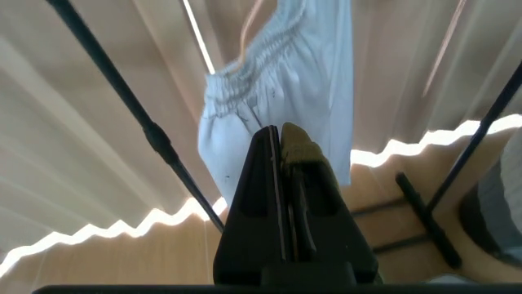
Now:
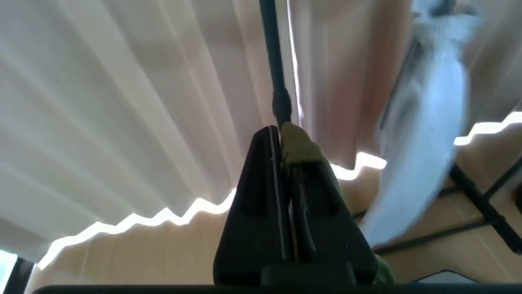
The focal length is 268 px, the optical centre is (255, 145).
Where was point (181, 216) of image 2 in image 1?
[135, 228]
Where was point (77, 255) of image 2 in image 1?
[32, 265]
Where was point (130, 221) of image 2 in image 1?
[86, 232]
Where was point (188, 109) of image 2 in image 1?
[121, 127]
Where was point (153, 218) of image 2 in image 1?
[109, 229]
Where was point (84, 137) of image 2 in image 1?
[18, 154]
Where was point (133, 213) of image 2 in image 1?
[89, 224]
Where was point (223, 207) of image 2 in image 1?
[179, 219]
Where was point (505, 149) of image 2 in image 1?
[454, 162]
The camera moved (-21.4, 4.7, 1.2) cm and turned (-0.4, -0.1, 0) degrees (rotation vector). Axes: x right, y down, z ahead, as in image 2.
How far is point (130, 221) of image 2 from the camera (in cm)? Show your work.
Match in image 1: (86, 232)
Lens distortion: small
With the camera's turn undone = (86, 232) rotated by (0.4, 0.1, 0) degrees = (87, 230)
Parallax in x = 87 - 130 = -43 px
Pixels from centre = 87 - 255 = -168 px
Depth = (focal length × move right - pixels from centre × move ahead) / parallax = (268 × (-21.4) - (-168) × 1.2) / (-43) = (-5735.2 - (-201.6)) / (-43) = -5533.6 / (-43) = 128.7 cm
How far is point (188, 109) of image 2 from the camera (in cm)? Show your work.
Match in image 1: (121, 127)
Lens distortion: small
With the camera's turn undone = (121, 127) rotated by (0.4, 0.1, 0) degrees = (122, 125)
Parallax in x = 122 - 188 = -66 px
Pixels from centre = 122 - 255 = -133 px
Depth = (focal length × move right - pixels from centre × move ahead) / parallax = (268 × (-21.4) - (-133) × 1.2) / (-66) = (-5735.2 - (-159.6)) / (-66) = -5575.6 / (-66) = 84.5 cm
